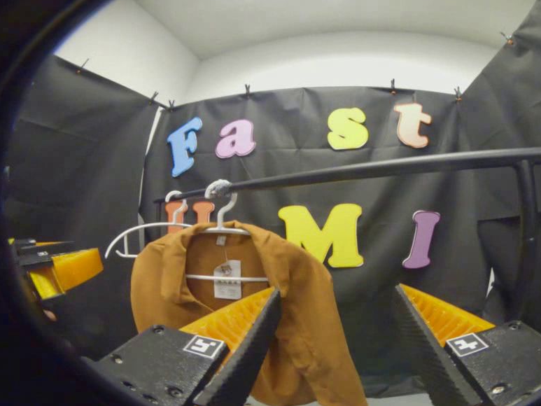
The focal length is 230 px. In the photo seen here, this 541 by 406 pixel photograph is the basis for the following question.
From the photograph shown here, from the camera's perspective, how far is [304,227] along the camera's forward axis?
2.953ft

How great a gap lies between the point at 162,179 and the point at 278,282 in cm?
108.6

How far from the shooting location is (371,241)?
0.821 meters

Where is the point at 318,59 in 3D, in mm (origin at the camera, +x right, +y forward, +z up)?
(282, 1401, 1273)

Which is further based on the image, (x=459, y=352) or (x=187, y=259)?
(x=187, y=259)

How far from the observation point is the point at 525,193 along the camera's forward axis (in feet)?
0.276

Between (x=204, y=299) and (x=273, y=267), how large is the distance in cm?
16.3

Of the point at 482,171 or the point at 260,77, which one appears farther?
the point at 260,77

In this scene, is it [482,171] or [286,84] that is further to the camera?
[286,84]

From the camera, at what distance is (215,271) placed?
380mm

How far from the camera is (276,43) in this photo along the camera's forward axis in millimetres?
1602

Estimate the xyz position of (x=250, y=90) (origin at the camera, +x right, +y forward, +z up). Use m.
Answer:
(-0.155, 1.112, 0.697)

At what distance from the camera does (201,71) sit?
1.849 meters

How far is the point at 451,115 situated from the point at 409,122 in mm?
270

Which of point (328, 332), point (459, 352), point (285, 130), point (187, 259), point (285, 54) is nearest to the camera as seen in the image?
point (459, 352)

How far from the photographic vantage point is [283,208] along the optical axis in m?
0.939

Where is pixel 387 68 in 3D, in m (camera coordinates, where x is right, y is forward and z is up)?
(0.767, 1.202, 1.146)

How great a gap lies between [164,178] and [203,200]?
320 millimetres

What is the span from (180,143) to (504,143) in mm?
1563

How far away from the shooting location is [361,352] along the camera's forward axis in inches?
29.80

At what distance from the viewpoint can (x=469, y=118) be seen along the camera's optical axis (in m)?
0.688

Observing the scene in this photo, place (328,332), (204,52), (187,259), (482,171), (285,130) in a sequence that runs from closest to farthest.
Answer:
1. (328,332)
2. (187,259)
3. (482,171)
4. (285,130)
5. (204,52)

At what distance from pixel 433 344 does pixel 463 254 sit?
94.7 centimetres
